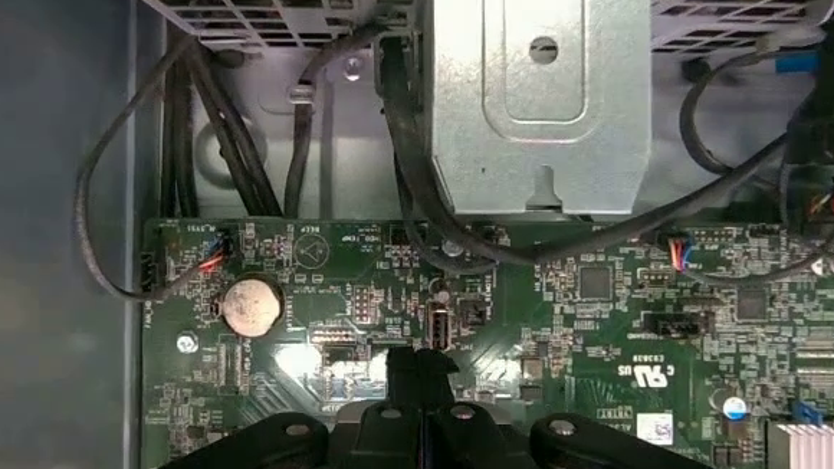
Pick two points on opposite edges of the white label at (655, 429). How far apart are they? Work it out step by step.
Actual size: about 1.3 cm
Endpoints: (636, 429), (672, 429)
Size in the image = 672 - 636 = 36 px
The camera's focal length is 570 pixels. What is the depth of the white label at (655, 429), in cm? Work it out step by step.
Depth = focal length * actual size / size in the image = 570 * 1.3 / 36 = 20.6 cm
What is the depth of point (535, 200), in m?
0.124
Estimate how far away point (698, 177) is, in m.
0.220
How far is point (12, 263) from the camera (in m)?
0.133
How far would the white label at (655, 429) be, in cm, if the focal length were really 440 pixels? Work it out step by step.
Depth = focal length * actual size / size in the image = 440 * 1.3 / 36 = 15.9 cm
